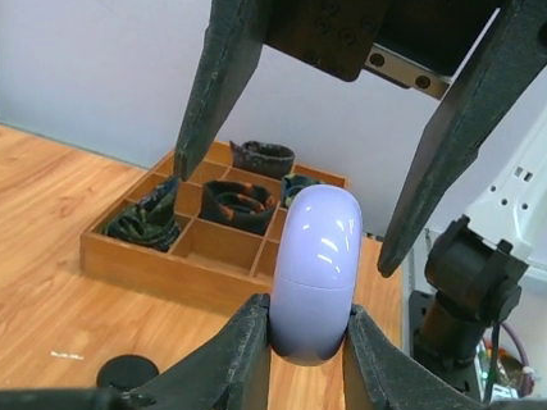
- the case at (318, 269) depth value: 11.4 cm
- depth of the spot at pixel (121, 204): 57.7 cm
- lens-to-spot at pixel (452, 67) distance: 19.1 cm
- Euclidean distance the spot at pixel (206, 132) to the case at (318, 269): 6.1 cm
- viewer distance to the spot at pixel (511, 274): 44.9 cm
- foreground pick, the spot at pixel (206, 132) vs the spot at pixel (259, 409): the spot at pixel (259, 409)
- depth of the spot at pixel (509, 144): 73.4 cm
